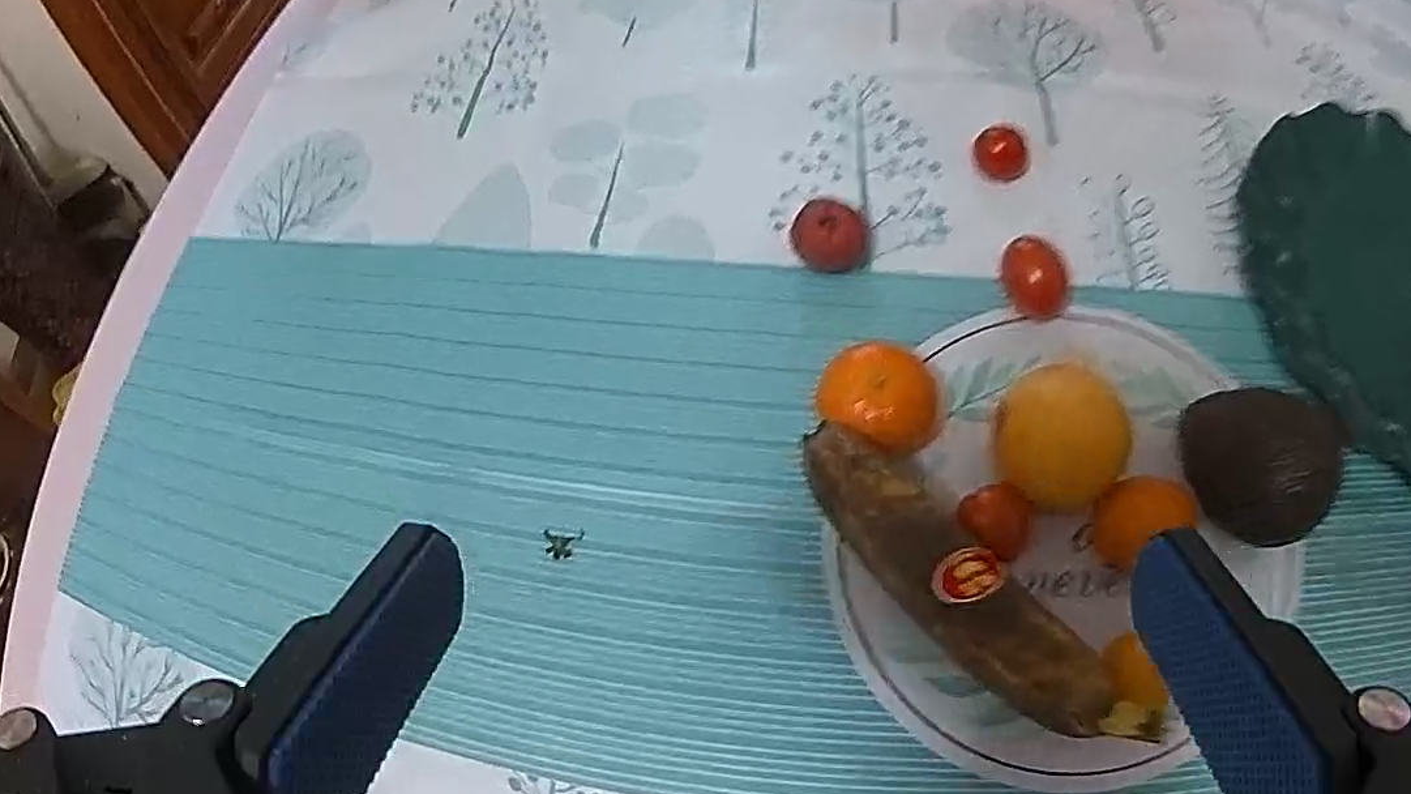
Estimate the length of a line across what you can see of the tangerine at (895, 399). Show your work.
True span ≈ 4.6 cm
Opposite edges: (828, 366), (939, 421)
Apparent span = √((939 - 828)² + (421 - 366)²) = 124 px
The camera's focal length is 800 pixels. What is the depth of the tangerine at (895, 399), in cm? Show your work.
Distance = focal length × true span / apparent span = 800 × 4.6 / 124 = 29.7 cm
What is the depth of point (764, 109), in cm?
41.7
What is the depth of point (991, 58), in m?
0.43
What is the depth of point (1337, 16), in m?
0.47
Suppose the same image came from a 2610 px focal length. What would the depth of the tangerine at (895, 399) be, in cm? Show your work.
Distance = focal length × true span / apparent span = 2610 × 4.6 / 124 = 96.8 cm
